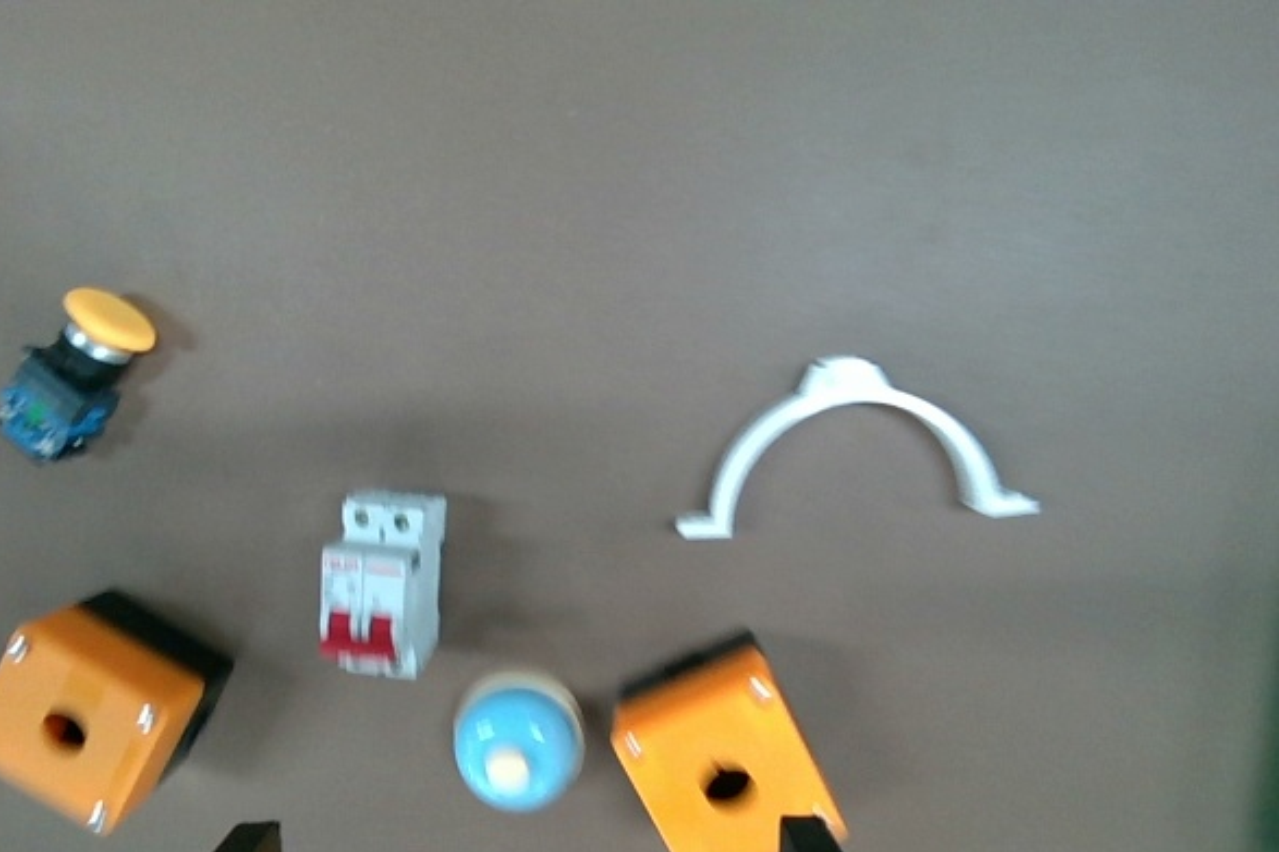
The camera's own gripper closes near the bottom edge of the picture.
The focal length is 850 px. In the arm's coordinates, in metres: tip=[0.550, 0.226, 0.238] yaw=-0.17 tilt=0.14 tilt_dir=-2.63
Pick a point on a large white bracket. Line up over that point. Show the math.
Large white bracket: at (839, 380)
Where the gripper would land: (615, 548)
Gap right in the picture: about 0.097 m
Gap up in the picture: about 0.079 m
Picture right, in the arm's axes = (cos(yaw), sin(yaw)) = (cos(-0.17), sin(-0.17)) = (0.986, -0.169)
Picture up, in the arm's axes = (-sin(yaw), cos(yaw)) = (0.169, 0.986)
Move = gap right * picture right + gap up * picture up = 0.097 * (0.986, -0.169) + 0.079 * (0.169, 0.986) = (0.109, 0.062) m
Goal = tip + move = (0.550, 0.226) + (0.109, 0.062) = (0.659, 0.288) m
Length of the move = sqrt(0.109^2 + 0.062^2) = 0.125 m
Already lined up (within 0.02 m)? 0.125 >= 0.02, so no
